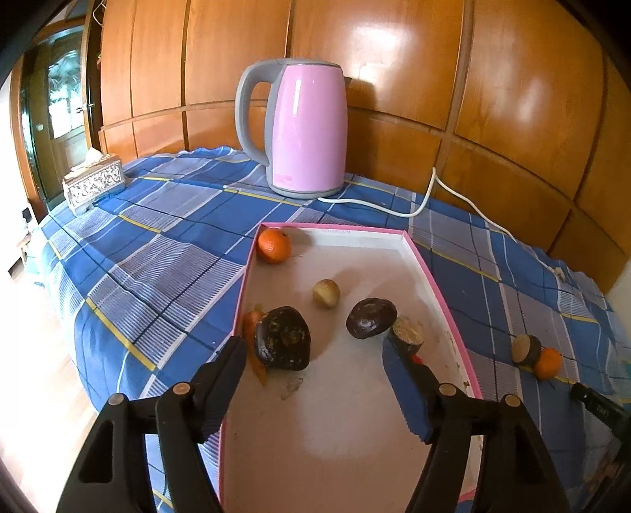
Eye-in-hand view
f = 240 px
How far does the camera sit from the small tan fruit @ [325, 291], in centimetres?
About 22.6 centimetres from the camera.

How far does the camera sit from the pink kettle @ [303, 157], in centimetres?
About 36.2 centimetres from the camera.

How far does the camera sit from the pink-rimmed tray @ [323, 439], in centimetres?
About 14.6 centimetres from the camera.

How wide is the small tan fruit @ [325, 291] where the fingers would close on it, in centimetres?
The small tan fruit @ [325, 291]: about 2.6 centimetres.

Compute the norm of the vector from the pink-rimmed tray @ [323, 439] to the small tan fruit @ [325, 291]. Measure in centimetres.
I get 13.0 centimetres.

